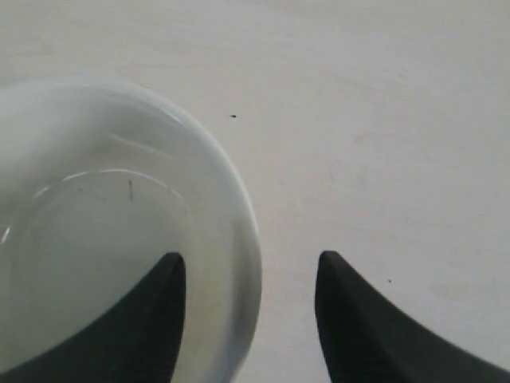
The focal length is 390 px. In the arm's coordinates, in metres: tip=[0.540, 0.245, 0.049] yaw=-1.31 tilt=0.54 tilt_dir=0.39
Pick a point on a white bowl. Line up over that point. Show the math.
White bowl: pixel (95, 239)
Going straight down, the gripper lands at: (258, 271)
Offset right in the picture ~ -0.069 m
Offset up in the picture ~ 0.011 m
Picture right, in the arm's axes = (cos(yaw), sin(yaw)) = (cos(-1.31), sin(-1.31)) = (0.258, -0.966)
Picture up, in the arm's axes = (-sin(yaw), cos(yaw)) = (0.966, 0.258)
Move = offset right * picture right + offset up * picture up = -0.069 * (0.258, -0.966) + 0.011 * (0.966, 0.258) = (-0.007, 0.069) m
Target = tip + move = (0.540, 0.245) + (-0.007, 0.069) = (0.533, 0.314) m
Length of the move = sqrt((-0.007)**2 + 0.069**2) = 0.069 m
Lined up before the move (within 0.02 m)? 0.069 >= 0.02, so no
